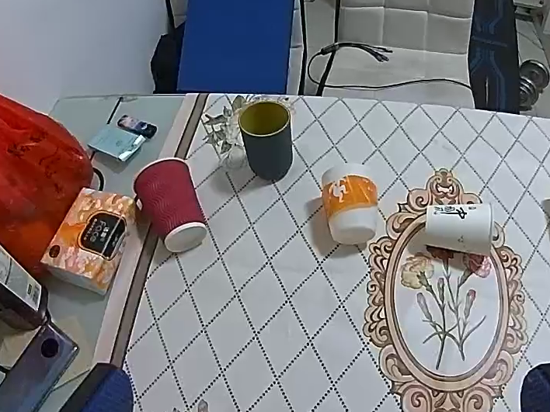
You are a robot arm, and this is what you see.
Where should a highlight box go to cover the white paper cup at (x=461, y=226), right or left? Right.
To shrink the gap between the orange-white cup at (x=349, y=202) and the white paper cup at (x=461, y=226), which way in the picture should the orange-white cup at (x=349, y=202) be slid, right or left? Right.
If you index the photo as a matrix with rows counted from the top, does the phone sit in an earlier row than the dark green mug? No.
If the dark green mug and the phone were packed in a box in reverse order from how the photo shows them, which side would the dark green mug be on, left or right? Left.
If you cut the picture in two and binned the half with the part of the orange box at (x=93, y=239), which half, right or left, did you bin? Left.
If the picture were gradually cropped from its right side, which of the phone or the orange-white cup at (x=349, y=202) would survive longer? The phone.
